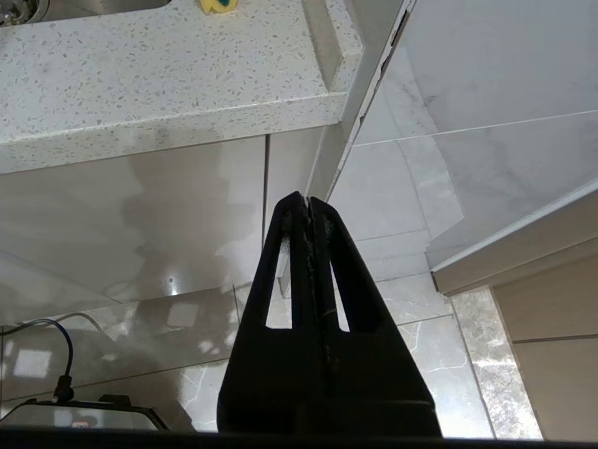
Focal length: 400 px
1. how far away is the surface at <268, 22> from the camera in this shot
31.2 cm
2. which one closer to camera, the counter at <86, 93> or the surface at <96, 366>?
the counter at <86, 93>
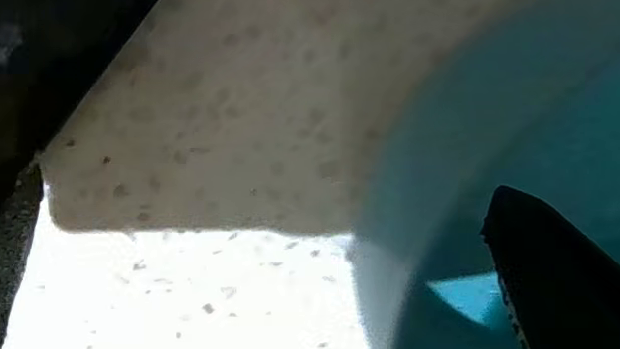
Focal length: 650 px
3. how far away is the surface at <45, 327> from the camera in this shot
14.7 cm
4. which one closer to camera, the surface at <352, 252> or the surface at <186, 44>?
the surface at <186, 44>
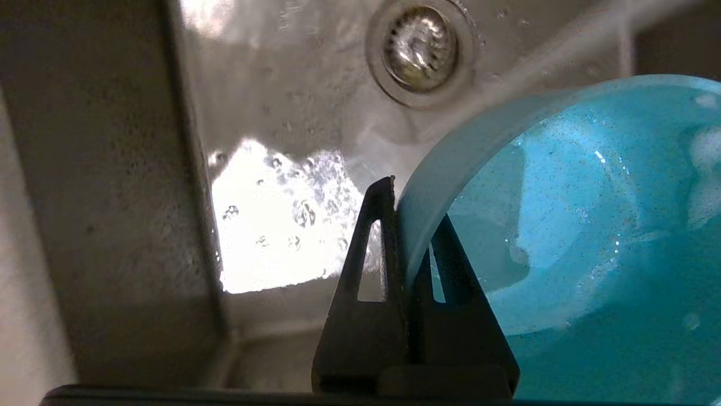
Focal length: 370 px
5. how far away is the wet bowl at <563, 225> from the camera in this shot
15.4 cm
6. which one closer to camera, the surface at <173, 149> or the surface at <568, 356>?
the surface at <568, 356>
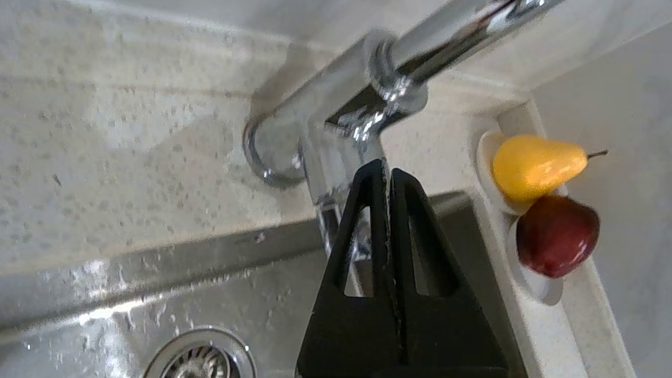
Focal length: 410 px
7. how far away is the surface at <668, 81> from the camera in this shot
43.6 cm
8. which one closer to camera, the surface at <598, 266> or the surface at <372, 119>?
the surface at <372, 119>
